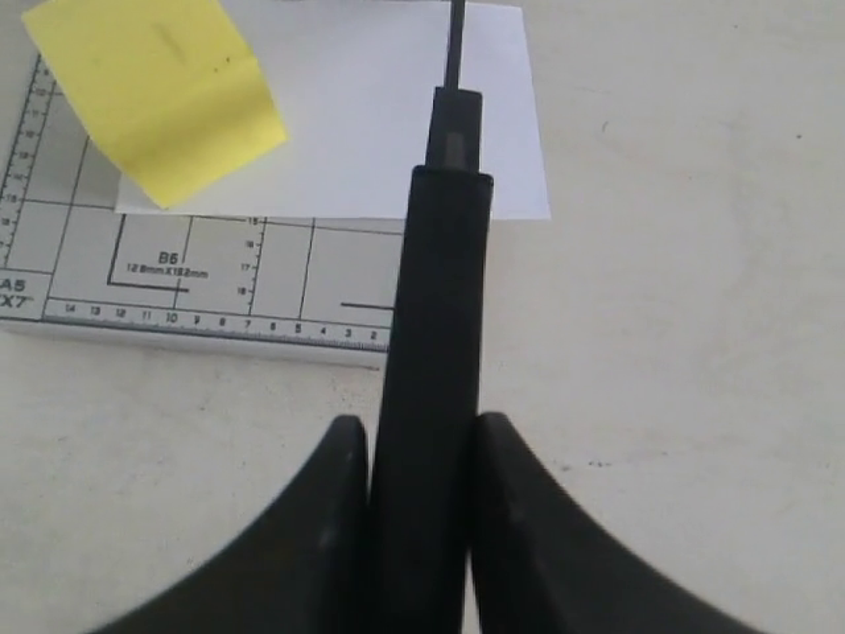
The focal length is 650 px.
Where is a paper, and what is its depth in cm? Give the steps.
Location: (160, 78)
Opposite edges: (82, 120), (236, 29)
Apparent size = √((236 − 82)² + (120 − 29)²) = 179 px
True size ≈ 5.9 cm
Distance from the camera = focal length × true size ÷ apparent size = 650 × 5.9 ÷ 179 = 21.4 cm
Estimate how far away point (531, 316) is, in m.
0.297
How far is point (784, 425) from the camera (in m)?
0.283
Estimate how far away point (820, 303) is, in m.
0.297
